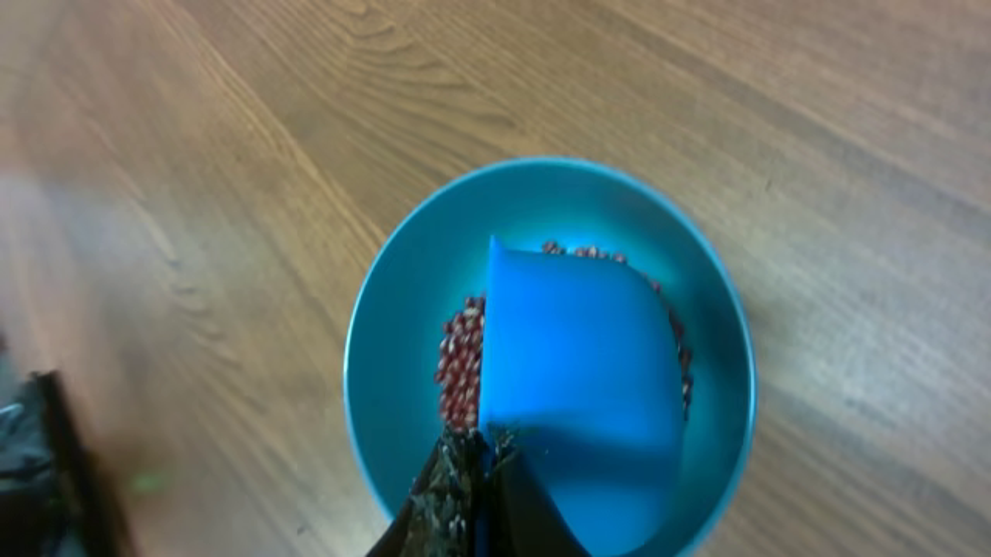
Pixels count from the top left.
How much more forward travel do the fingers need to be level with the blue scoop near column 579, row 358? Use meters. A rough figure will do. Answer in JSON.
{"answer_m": 0.02}
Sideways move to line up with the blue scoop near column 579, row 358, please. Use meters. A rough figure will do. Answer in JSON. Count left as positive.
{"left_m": -0.02}
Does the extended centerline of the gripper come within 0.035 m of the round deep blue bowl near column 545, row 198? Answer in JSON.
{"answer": true}
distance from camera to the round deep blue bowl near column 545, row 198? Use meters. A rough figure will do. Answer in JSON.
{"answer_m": 0.23}
